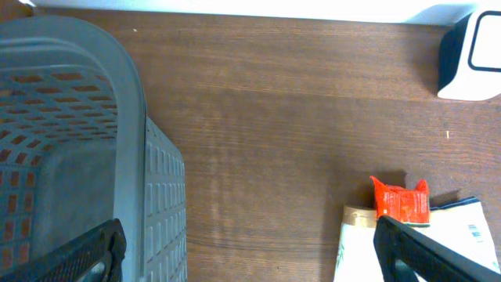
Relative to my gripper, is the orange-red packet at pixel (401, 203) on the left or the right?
right
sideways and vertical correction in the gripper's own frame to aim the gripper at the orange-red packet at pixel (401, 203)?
right: 22.1 centimetres, then down: 17.3 centimetres
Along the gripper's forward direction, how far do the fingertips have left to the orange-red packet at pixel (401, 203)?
roughly 22.4 centimetres
